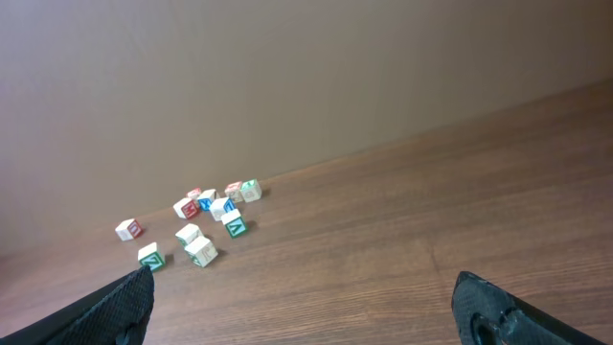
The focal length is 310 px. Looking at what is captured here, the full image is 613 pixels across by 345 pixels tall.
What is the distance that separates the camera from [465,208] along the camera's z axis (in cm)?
38.4

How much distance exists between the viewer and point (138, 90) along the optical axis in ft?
1.987

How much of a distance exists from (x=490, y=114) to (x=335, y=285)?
464 mm

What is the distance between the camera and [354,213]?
45.6 centimetres

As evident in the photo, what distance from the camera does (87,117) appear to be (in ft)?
2.085

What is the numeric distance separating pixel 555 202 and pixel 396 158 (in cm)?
25.1

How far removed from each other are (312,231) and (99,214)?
593mm

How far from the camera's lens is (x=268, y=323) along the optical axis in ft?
1.084

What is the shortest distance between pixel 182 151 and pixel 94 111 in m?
0.190

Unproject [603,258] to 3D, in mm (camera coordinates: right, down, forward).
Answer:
(264, 76, 270)

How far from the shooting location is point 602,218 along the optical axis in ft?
0.999

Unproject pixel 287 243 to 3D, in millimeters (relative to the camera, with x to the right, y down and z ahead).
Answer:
(-23, 104, 446)

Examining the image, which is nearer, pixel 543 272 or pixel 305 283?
pixel 543 272

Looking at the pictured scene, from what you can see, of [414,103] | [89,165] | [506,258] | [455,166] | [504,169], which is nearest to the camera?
[506,258]

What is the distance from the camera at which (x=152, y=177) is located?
2.286 ft

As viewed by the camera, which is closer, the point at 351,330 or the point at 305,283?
the point at 351,330

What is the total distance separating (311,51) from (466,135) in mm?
314

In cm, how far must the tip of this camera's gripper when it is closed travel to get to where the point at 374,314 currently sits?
23.8

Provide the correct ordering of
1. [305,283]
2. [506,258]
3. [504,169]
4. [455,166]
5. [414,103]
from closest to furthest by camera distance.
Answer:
[506,258] → [305,283] → [504,169] → [455,166] → [414,103]

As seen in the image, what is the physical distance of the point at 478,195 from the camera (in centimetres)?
39.8

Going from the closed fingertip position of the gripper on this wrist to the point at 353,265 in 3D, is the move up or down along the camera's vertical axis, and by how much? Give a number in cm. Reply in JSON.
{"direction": "down", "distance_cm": 7.6}

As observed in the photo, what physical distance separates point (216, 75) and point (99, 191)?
410 millimetres

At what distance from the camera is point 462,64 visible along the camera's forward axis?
55.7 cm

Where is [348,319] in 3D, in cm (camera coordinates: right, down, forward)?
(4.4, 14.5, 30.3)

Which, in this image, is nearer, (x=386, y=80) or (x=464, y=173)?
(x=464, y=173)

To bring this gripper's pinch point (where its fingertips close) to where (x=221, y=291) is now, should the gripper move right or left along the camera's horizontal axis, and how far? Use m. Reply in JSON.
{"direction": "left", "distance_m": 0.105}

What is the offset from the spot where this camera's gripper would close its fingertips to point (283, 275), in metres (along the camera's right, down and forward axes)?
(-0.024, 0.095, 0.294)
